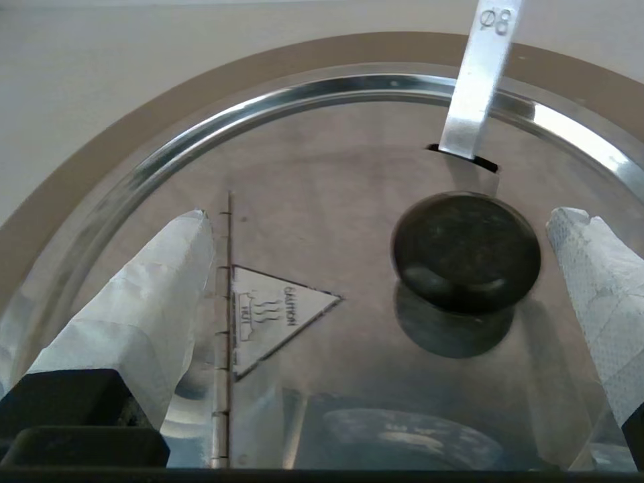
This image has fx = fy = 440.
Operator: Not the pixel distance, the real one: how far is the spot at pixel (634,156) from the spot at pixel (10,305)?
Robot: Approximately 245mm.
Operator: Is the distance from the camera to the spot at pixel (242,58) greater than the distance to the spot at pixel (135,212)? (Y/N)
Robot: Y.
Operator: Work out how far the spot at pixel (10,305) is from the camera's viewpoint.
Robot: It's 168mm away.
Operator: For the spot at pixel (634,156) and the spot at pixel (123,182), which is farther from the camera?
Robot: It's the spot at pixel (123,182).
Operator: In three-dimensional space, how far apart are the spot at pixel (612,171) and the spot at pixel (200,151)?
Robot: approx 175mm
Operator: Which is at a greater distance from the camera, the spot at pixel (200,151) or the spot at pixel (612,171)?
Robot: Farther: the spot at pixel (200,151)
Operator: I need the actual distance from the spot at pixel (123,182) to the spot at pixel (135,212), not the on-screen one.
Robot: Roughly 15mm in a straight line.
